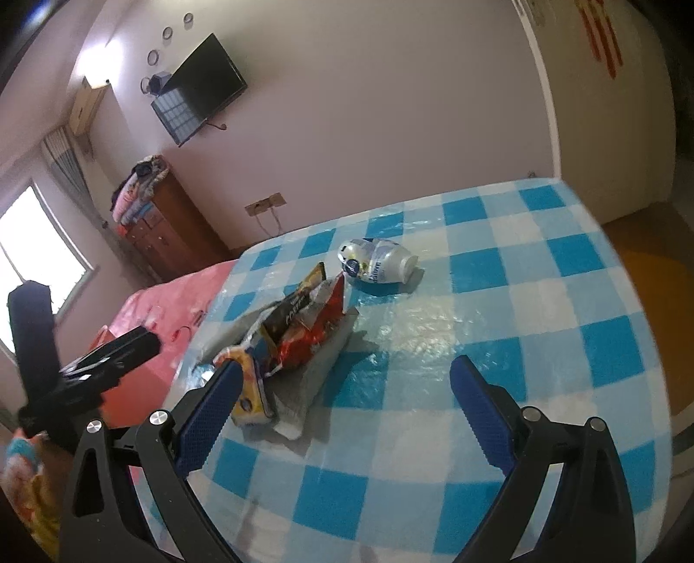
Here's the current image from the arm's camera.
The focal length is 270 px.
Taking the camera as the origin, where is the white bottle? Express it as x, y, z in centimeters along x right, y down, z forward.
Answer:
(2.7, -2.9, 28.7)
